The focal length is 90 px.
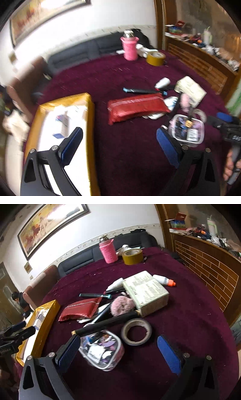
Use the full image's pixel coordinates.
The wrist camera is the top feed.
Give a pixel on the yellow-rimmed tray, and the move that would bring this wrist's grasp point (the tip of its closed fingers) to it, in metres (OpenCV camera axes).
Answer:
[90,120], offset (-0.080, 0.018, 0.109)

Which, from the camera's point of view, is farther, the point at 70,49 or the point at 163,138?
the point at 70,49

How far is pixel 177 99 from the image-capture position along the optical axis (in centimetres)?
24.3

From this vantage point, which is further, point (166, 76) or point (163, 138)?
point (166, 76)

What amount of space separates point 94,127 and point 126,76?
0.258 metres

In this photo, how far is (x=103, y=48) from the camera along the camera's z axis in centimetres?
124.3

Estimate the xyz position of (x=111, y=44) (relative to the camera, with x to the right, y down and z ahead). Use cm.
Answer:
(-13.4, -88.3, 124.6)

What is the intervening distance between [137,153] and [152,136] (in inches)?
2.20

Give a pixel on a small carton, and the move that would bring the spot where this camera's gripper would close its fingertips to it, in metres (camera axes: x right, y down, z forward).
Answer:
(62, 125), offset (-0.162, 0.033, 0.089)

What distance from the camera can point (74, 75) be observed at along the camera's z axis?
0.483 m

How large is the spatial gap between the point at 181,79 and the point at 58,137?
52.2cm

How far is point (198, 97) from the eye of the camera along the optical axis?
0.217m

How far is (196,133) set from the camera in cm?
15.6

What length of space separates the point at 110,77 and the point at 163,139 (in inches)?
14.30

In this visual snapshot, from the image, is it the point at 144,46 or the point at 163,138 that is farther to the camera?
the point at 144,46

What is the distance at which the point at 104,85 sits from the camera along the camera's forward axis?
1.221ft

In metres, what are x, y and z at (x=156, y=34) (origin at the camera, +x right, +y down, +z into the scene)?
(0.664, -1.216, 1.252)

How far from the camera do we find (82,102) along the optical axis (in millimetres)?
283

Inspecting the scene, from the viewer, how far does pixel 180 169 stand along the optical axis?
40 mm
